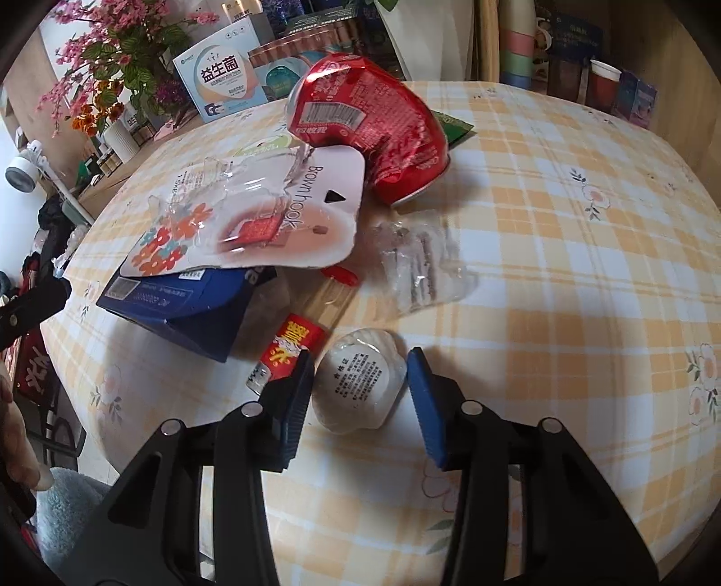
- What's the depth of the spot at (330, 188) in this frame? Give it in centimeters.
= 15.2
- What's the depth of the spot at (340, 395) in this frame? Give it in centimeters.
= 11.4
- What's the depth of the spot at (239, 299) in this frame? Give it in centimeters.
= 12.0
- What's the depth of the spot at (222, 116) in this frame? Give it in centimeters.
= 56.7
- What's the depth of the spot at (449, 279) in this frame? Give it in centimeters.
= 15.0
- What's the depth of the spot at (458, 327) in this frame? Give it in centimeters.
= 13.5
